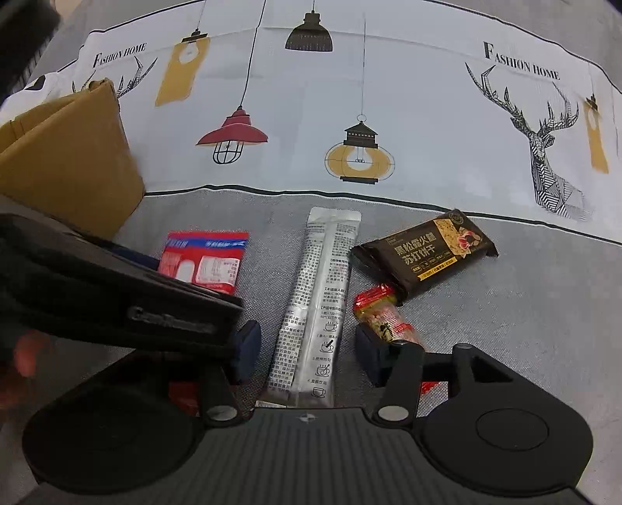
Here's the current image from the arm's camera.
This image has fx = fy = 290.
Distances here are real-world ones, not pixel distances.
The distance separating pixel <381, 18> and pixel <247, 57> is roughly 176 mm.
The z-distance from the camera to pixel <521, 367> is 133 mm.
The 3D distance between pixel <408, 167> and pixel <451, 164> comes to 49 mm.
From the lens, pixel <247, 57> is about 278 mm away.
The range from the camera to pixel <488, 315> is 161 mm.
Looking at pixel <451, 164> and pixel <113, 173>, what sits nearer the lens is pixel <113, 173>.
